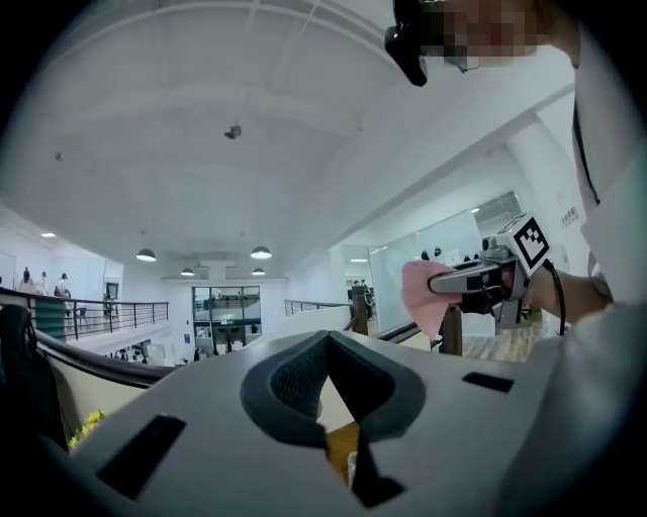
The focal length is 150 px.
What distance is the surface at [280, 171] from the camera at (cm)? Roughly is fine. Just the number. 273
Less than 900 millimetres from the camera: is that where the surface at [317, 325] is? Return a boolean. false
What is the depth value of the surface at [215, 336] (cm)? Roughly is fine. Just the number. 507
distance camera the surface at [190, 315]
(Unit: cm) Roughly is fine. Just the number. 466
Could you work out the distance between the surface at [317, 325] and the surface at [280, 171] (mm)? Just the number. 2875
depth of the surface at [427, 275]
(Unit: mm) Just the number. 207
